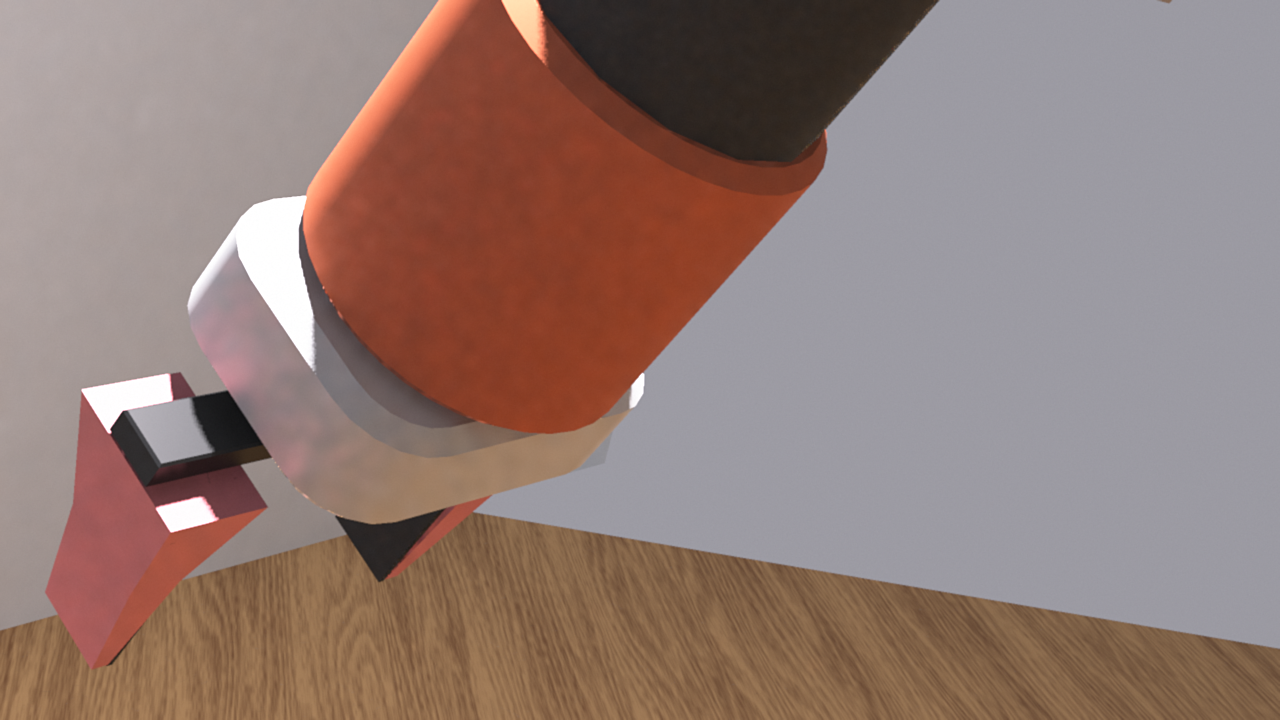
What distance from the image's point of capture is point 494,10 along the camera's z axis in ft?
1.046

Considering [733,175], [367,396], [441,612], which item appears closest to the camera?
[733,175]

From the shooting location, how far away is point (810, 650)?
159.16 inches

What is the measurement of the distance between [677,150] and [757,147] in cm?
1.4

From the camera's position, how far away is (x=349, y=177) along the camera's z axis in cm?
34.5

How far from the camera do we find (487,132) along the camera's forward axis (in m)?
0.321

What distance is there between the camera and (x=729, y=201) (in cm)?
32.3

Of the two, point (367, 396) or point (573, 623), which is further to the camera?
point (573, 623)

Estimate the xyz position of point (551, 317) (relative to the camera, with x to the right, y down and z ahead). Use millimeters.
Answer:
(-14, -7, 334)

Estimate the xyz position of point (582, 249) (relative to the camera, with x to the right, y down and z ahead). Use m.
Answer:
(-0.009, -0.017, 0.325)

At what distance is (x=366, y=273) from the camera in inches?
13.41

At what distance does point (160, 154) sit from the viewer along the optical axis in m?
3.227

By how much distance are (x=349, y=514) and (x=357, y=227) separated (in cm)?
4.7

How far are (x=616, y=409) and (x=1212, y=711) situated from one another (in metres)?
4.106

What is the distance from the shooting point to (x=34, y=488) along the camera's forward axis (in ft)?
10.620

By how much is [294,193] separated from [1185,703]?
6.716 feet

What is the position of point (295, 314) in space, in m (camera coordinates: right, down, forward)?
(-0.056, -0.007, 0.346)

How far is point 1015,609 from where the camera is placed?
4.574m

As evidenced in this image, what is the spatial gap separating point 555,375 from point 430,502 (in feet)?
0.115

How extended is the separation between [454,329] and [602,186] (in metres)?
0.037

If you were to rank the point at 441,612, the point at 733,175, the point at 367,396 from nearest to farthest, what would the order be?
the point at 733,175 → the point at 367,396 → the point at 441,612

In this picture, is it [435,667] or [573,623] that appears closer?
[435,667]
